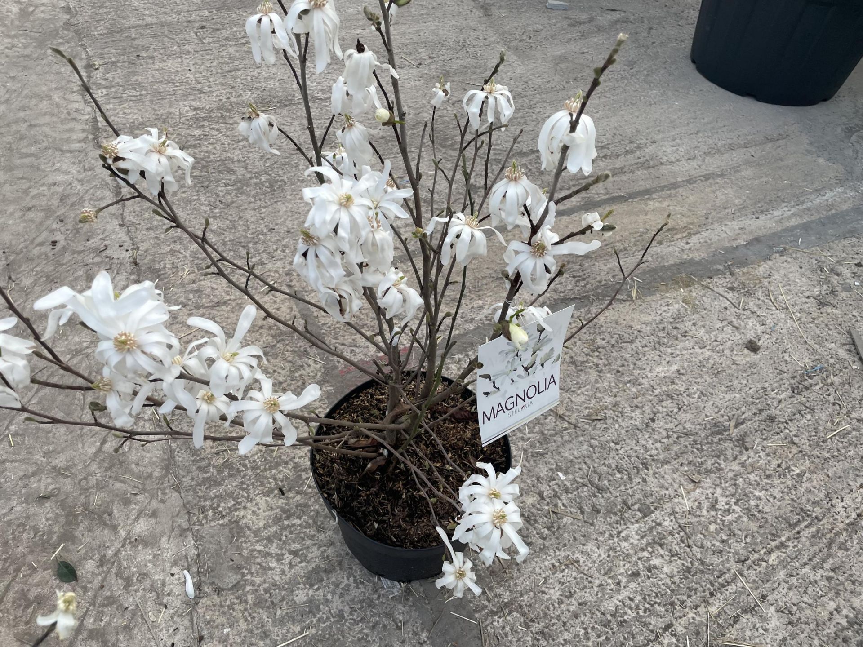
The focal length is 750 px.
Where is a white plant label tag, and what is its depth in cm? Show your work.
Pixel: (519, 376)
Opposite edges: (482, 438), (571, 305)
Size in the image = √((571 − 482)² + (438 − 305)²) = 160 px
True size ≈ 18.7 cm
Depth = focal length × true size / size in the image = 750 × 18.7 / 160 = 87.7 cm
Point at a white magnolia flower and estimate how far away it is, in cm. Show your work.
Pixel: (122, 324)
Opposite edges: (60, 288), (171, 357)
Size in the image = √((171 − 60)² + (357 − 288)²) = 131 px
True size ≈ 11.0 cm
Depth = focal length × true size / size in the image = 750 × 11.0 / 131 = 63.0 cm
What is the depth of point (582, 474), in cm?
119.6
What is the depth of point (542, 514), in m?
1.15
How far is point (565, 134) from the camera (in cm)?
70.3
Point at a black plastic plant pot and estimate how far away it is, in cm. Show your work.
Pixel: (385, 552)
Opposite edges: (357, 387), (404, 580)
Size in the image = √((404 − 357)² + (580 − 387)²) = 199 px
True size ≈ 26.6 cm
Depth = focal length × true size / size in the image = 750 × 26.6 / 199 = 100.3 cm
